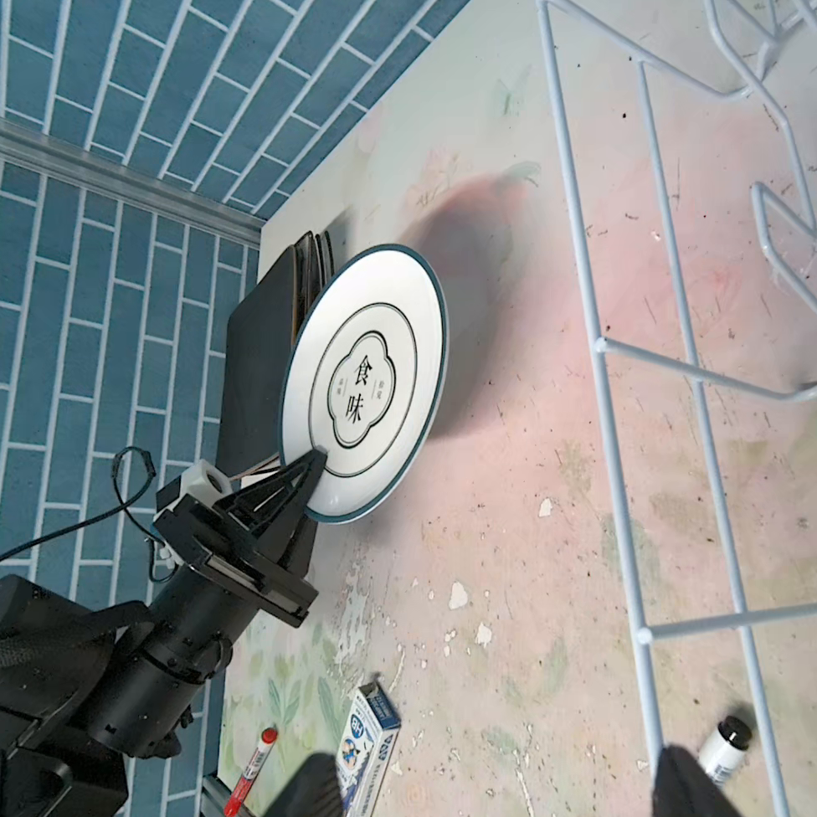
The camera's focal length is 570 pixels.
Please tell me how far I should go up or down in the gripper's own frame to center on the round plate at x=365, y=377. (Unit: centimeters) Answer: 4.2 down
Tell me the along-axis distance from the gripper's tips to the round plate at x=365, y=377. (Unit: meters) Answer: 0.305
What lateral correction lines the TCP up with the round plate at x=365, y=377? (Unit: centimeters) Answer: 7.9 left
